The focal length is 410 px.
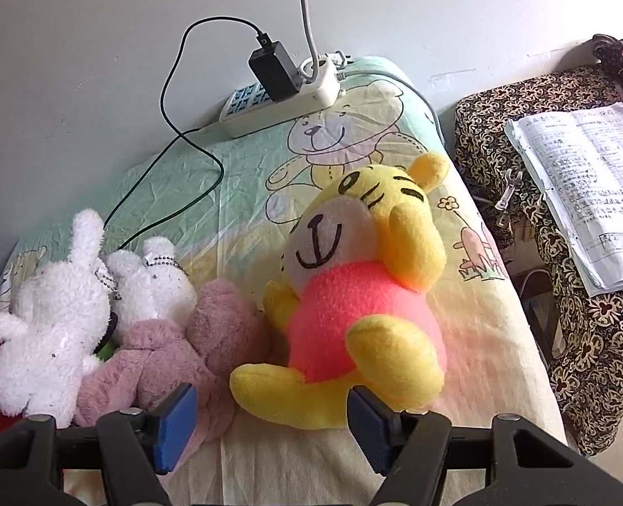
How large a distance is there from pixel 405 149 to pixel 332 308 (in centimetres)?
23.6

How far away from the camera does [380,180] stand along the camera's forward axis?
25.2cm

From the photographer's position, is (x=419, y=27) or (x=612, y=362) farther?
(x=419, y=27)

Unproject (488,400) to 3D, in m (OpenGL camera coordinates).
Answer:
(0.108, -0.086, -0.226)

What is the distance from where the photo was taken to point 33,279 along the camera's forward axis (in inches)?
9.87

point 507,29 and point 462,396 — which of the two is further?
point 507,29

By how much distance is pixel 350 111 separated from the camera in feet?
1.60

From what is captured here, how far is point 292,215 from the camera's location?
0.41m

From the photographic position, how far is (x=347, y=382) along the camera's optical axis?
0.21 metres

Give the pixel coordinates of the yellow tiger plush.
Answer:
[346, 316]

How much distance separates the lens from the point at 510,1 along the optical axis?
514mm

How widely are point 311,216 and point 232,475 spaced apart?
0.604 ft

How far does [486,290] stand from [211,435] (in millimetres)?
218

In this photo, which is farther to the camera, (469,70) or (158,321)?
(469,70)

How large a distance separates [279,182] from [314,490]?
31.6 centimetres

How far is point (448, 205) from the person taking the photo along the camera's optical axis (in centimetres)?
33.6

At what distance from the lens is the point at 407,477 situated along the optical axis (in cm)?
6.5

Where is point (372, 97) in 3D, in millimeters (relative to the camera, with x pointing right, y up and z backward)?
(76, 190, -486)
